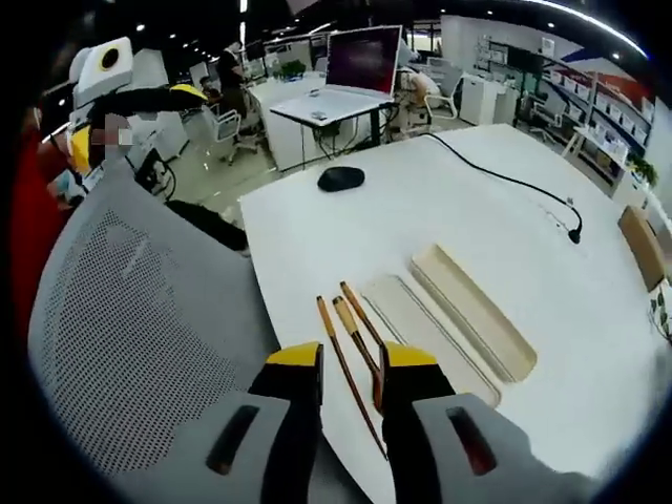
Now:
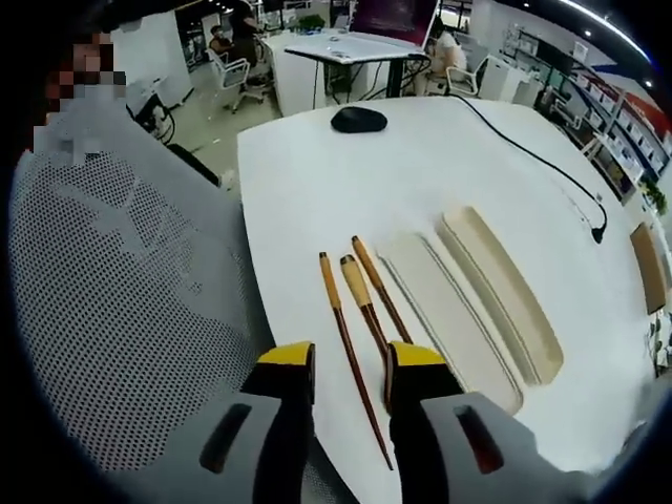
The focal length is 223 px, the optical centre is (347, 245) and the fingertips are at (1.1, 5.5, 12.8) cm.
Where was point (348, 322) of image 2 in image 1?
[341, 346]
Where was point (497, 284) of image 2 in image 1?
[463, 306]
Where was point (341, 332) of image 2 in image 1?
[337, 354]
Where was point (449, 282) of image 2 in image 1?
[421, 309]
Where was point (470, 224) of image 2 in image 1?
[438, 259]
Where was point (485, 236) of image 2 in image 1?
[451, 267]
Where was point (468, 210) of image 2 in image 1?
[436, 247]
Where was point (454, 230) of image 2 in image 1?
[421, 268]
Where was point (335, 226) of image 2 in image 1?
[327, 274]
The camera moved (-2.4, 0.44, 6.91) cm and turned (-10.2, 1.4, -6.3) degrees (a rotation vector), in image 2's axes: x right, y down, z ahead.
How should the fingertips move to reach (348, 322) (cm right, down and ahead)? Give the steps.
Same point in image 1: (341, 346)
Lens distortion: too large to triangulate
Depth by eye ≈ 19.4 cm
Right of the camera ≈ 0.1 cm
Down from the camera ≈ 7.1 cm
Offset = (right, down, depth) − fingertips = (0.1, 7.1, 19.4) − (1.1, 5.5, 12.8) = (-1.0, 1.6, 6.6) cm
Between the fingers? no
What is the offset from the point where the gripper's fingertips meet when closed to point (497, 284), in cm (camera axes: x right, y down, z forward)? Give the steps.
Same point in image 1: (463, 306)
Lens distortion: too large to triangulate
Depth by eye ≈ 20.0 cm
Right of the camera ≈ 16.3 cm
Down from the camera ≈ 4.2 cm
Offset = (right, down, depth) − fingertips = (16.3, 4.2, 20.0) − (1.1, 5.5, 12.8) = (15.2, -1.3, 7.2) cm
Between the fingers? no
